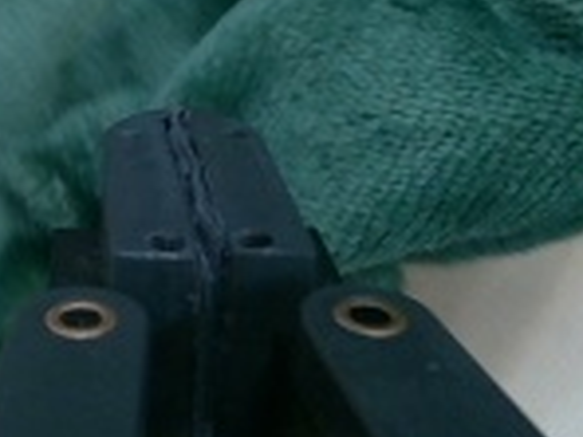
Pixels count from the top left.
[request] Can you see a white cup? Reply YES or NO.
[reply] NO.
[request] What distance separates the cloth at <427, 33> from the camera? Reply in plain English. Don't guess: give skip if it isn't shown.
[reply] From the look of it, the cloth at <427, 33> is 13.2 cm from the camera.
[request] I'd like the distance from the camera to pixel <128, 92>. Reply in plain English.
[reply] The distance between the lens and pixel <128, 92> is 13.0 cm.
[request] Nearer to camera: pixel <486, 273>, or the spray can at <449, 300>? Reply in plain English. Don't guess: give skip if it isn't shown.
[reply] skip
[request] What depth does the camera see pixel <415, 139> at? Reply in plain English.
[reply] From the lens, pixel <415, 139> is about 11.6 cm away.
